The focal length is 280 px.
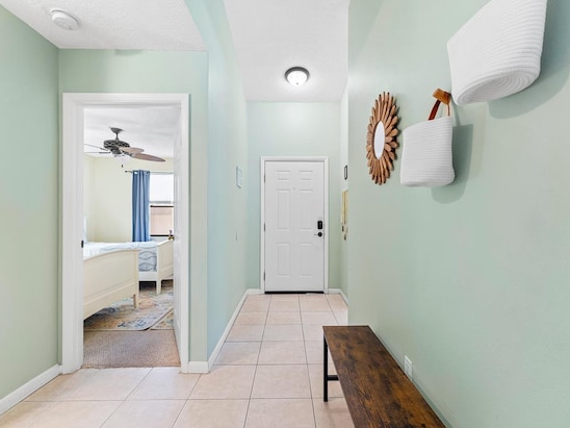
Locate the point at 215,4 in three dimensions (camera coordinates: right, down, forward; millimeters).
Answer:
(-547, -1663, 2293)

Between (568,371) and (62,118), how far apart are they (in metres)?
2.90

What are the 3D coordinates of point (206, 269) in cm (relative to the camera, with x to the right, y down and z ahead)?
(-59, 42, 217)

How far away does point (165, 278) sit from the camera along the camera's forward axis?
174 inches

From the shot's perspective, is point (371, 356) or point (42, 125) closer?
point (371, 356)

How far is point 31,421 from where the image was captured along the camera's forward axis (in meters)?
1.66

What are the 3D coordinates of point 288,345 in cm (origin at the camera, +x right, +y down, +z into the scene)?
(4, 117, 253)

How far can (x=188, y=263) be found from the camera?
2.15 metres

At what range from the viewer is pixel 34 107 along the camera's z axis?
196cm

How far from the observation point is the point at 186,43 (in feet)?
6.76

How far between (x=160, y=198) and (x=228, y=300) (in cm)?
432

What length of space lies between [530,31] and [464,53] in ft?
0.55

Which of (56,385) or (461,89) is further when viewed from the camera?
(56,385)

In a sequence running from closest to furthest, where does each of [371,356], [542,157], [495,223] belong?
1. [542,157]
2. [495,223]
3. [371,356]

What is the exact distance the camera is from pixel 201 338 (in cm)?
214

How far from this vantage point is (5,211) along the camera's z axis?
175 cm

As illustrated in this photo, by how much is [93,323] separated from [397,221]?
3307 mm

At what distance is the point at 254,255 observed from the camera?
4.19 metres

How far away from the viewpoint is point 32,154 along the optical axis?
1939 mm

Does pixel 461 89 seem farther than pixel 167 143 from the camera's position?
No

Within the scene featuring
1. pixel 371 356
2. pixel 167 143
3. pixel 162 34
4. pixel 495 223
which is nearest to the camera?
pixel 495 223

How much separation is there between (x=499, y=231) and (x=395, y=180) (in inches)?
28.9

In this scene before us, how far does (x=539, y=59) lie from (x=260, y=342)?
2630 millimetres
